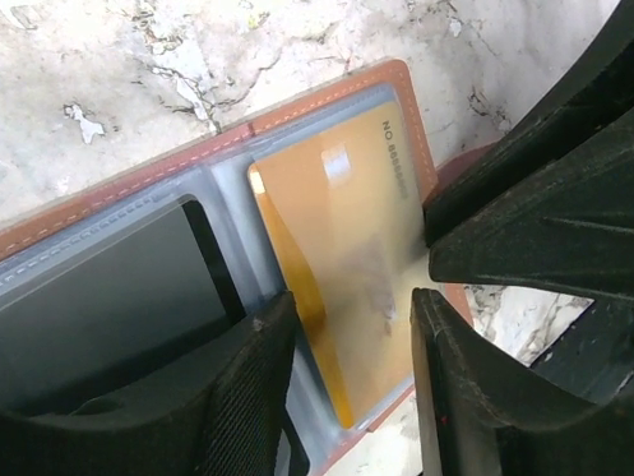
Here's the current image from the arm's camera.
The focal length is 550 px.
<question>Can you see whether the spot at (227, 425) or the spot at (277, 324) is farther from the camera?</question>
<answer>the spot at (277, 324)</answer>
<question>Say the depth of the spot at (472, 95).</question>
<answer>19.6cm</answer>
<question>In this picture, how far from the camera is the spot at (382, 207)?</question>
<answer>16.6cm</answer>
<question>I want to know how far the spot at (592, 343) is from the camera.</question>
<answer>28.4cm</answer>
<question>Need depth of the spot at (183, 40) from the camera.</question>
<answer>12.9cm</answer>
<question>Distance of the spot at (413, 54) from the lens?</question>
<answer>17.5cm</answer>
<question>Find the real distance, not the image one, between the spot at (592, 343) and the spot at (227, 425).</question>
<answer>26.0cm</answer>
